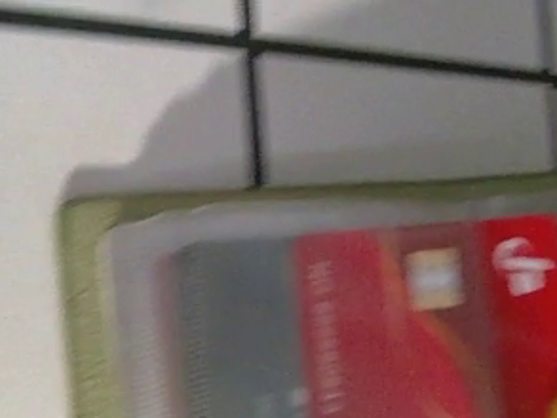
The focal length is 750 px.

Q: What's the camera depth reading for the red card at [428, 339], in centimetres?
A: 14.2
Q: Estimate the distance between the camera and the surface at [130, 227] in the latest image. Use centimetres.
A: 12.9
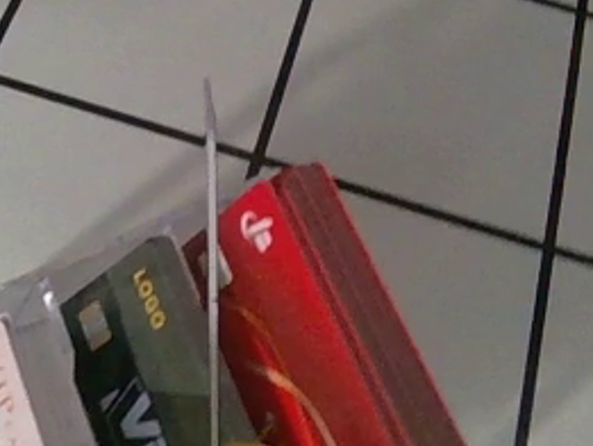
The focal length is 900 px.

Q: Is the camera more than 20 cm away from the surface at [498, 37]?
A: yes
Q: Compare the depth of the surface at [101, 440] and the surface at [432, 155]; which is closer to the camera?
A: surface at [101, 440]
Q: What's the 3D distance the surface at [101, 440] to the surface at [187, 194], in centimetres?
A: 9.4
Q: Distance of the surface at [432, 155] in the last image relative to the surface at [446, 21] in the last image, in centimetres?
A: 5.7
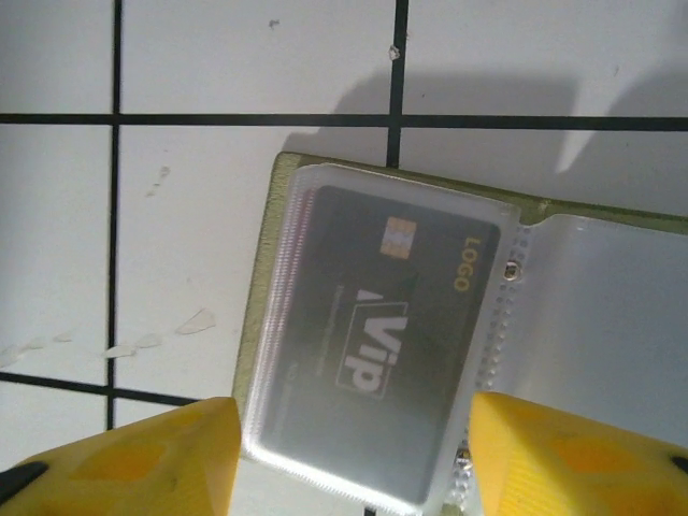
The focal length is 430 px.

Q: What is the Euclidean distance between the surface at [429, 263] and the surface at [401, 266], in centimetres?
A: 0.8
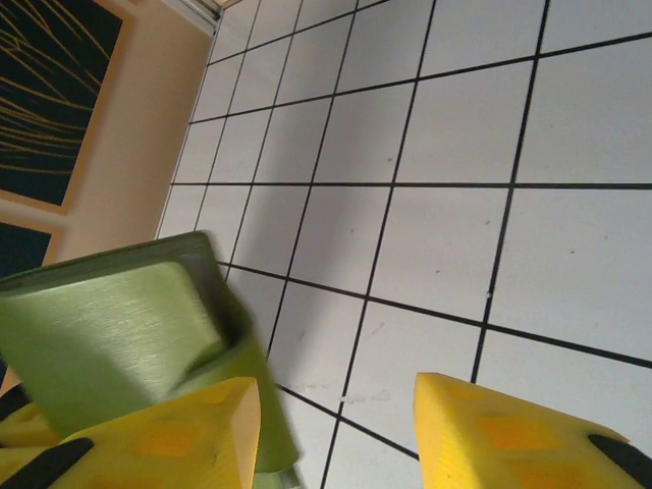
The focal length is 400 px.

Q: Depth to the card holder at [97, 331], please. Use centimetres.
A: 10.9
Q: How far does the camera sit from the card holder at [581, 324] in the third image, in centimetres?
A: 12.5
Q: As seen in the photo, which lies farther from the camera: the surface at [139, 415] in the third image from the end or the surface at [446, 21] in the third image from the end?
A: surface at [446, 21] in the third image from the end
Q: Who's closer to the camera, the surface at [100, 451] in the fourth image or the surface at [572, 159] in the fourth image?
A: surface at [100, 451] in the fourth image
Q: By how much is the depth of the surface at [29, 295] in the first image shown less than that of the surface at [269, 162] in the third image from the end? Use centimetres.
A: 17.7
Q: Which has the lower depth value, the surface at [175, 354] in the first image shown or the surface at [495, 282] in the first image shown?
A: surface at [175, 354] in the first image shown
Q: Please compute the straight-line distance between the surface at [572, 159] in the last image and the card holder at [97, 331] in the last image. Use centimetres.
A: 28.2
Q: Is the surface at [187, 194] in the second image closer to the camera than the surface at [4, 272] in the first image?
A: no
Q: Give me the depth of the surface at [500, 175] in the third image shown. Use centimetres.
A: 12.8
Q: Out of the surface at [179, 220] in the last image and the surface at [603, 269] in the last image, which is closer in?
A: surface at [603, 269] in the last image
